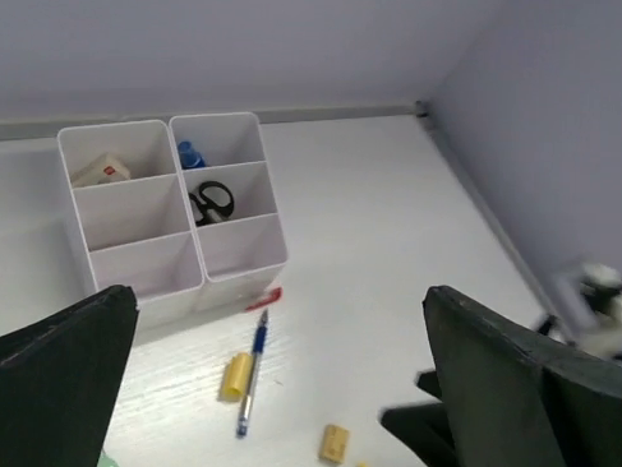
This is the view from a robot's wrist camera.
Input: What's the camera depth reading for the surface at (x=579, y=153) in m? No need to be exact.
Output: Roughly 0.71m
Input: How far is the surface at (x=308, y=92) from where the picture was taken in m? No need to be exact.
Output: Roughly 0.76m
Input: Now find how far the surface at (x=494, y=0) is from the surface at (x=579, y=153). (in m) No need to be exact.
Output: Roughly 0.26m
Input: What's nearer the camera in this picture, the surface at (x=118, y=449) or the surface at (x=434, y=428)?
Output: The surface at (x=434, y=428)
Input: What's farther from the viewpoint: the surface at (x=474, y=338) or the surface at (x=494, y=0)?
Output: The surface at (x=494, y=0)
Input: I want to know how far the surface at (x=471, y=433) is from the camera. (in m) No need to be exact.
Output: Roughly 0.11m
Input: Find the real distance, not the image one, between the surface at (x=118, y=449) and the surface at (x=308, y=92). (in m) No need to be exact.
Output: Roughly 0.55m
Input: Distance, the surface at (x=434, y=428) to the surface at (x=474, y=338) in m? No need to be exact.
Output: Roughly 0.26m
